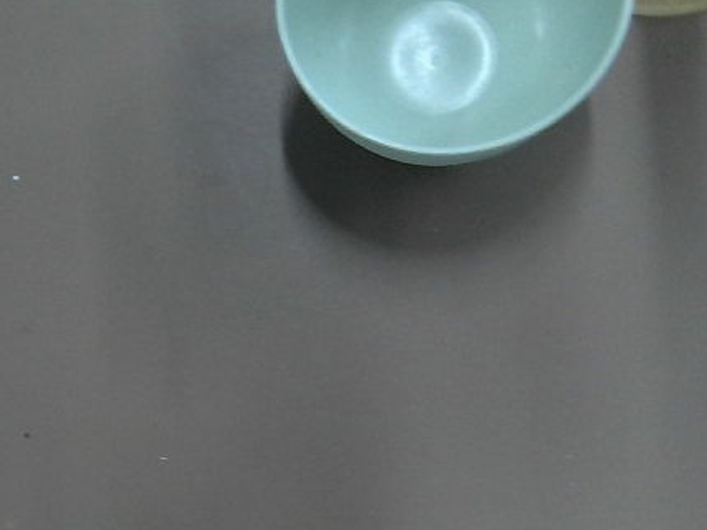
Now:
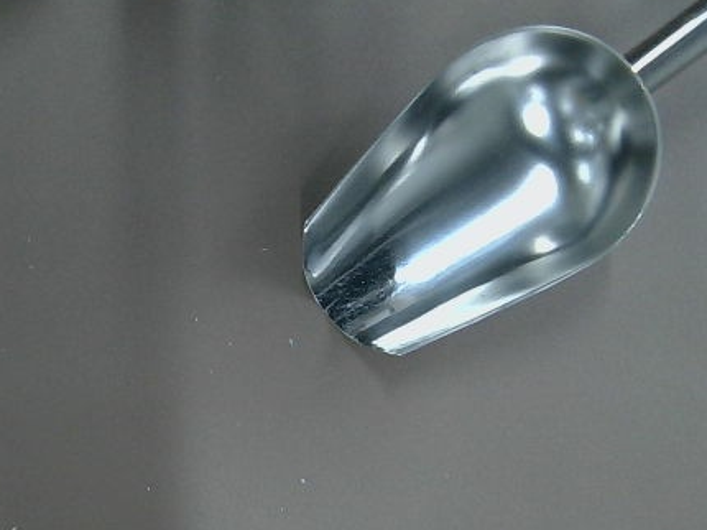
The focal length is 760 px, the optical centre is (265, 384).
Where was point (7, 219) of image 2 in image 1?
[547, 436]
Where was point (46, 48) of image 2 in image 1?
[578, 262]
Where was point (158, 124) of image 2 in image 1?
[705, 330]
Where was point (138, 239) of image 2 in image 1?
[692, 450]
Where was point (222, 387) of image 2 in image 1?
out of view
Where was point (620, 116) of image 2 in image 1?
out of view
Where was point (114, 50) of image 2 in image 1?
[650, 259]
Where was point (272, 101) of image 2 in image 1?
out of view
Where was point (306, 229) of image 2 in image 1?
out of view
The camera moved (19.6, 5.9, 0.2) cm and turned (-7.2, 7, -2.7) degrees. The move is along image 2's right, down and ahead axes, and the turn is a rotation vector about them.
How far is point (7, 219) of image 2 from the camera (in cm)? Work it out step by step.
Same point in image 1: (547, 436)
Lens distortion: small
Corrected for the turn = (547, 436) rotated by (7.2, -7, 2.7) degrees = (445, 351)
Parallax in x = 445 − 7 = 438 px
Pixels from centre = 445 − 265 = 180 px
Depth = (focal length × move right − pixels from centre × move ahead) ÷ parallax = (760 × 19.6 − 180 × 0.2) ÷ 438 = (14896 − 36) ÷ 438 = 14860 ÷ 438 = 33.9 cm
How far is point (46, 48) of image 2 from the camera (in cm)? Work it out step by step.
Same point in image 1: (578, 262)
Lens distortion: small
Corrected for the turn = (578, 262) rotated by (7.2, -7, 2.7) degrees = (488, 182)
Parallax in x = 488 − 46 = 442 px
Pixels from centre = 488 − 265 = 223 px
Depth = (focal length × move right − pixels from centre × move ahead) ÷ parallax = (760 × 19.6 − 223 × 0.2) ÷ 442 = (14896 − 44.6) ÷ 442 = 14851.4 ÷ 442 = 33.6 cm
